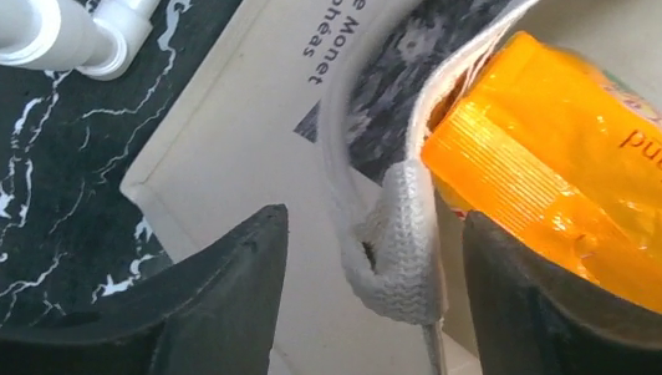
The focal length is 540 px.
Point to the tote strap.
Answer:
[398, 252]

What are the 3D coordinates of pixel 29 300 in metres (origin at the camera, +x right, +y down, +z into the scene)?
(-0.198, 0.074, 0.377)

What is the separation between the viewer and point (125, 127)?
37.7cm

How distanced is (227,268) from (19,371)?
5.5 centimetres

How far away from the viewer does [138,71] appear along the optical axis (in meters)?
0.374

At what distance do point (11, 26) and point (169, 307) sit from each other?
0.433ft

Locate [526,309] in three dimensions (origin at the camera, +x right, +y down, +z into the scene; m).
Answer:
(0.031, 0.019, 0.084)

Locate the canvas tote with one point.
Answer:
[274,52]

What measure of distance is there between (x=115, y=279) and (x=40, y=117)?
0.118 m

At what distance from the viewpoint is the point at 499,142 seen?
0.534ft

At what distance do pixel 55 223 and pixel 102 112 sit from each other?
0.080 metres

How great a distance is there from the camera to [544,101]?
160 mm

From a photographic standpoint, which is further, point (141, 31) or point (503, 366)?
point (141, 31)

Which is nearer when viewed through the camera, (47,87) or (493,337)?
(493,337)

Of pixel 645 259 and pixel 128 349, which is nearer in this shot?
pixel 128 349

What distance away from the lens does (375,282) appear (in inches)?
5.49

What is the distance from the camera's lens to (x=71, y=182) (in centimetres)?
37.4

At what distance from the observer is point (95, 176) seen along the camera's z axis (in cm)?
37.7

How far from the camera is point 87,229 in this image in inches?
14.95
